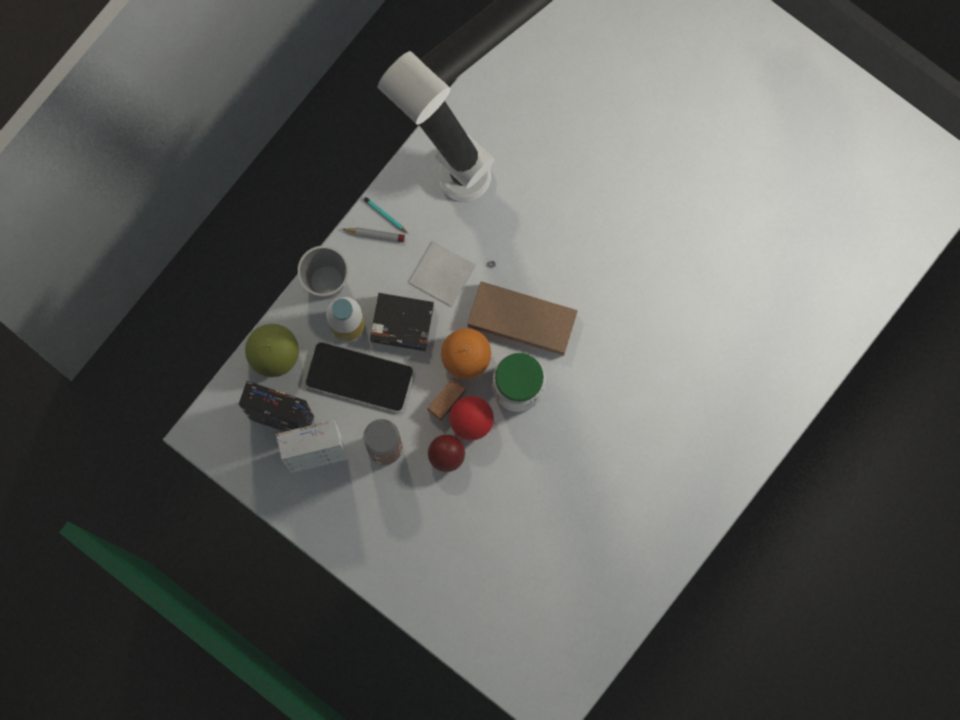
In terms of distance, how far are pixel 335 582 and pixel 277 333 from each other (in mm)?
864

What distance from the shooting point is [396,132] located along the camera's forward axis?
421.8cm

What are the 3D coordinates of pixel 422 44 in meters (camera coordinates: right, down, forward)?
(-0.109, -0.597, 4.246)

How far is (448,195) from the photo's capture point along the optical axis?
3.440 m

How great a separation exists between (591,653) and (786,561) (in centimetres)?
85.3

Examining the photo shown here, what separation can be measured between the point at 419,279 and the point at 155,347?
2.930 ft

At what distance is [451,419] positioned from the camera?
3.345m

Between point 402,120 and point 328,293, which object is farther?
point 402,120

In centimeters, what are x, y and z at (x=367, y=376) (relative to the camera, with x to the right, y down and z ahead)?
(-17.0, 2.5, 339.4)

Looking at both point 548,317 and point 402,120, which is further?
point 402,120

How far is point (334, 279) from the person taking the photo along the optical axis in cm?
342.2

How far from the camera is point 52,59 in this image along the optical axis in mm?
4240

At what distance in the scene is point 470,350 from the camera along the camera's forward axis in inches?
131.42

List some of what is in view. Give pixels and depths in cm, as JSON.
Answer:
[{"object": "phone", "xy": [359, 377], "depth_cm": 339.4}, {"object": "cup", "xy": [323, 271], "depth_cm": 342.4}]

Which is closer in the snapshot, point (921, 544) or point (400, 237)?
point (400, 237)

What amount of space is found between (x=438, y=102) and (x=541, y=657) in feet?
3.165

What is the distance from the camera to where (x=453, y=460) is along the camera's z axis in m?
3.331

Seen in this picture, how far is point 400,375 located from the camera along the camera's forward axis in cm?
339.4
